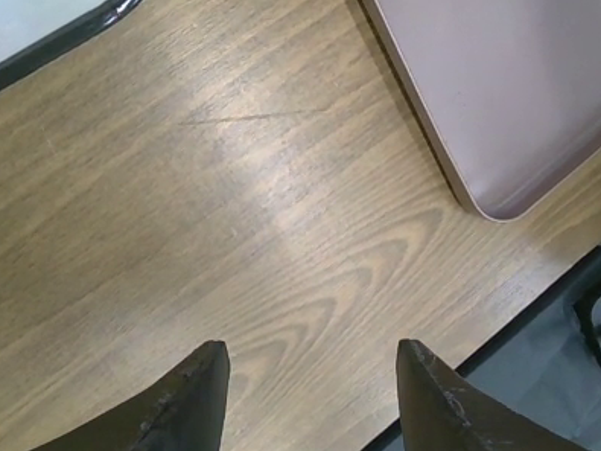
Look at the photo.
Distance (the surface at (69, 101), the surface at (407, 279)) (millimeters) = 149
depth at the surface at (69, 101) (millimeters) = 192
front-most of the surface at (98, 261), the surface at (407, 279) = surface at (98, 261)
sensor-to-surface at (402, 35) distance (millimeters) = 237
the surface at (402, 35) to the surface at (206, 64) straight line (millimeters) = 79
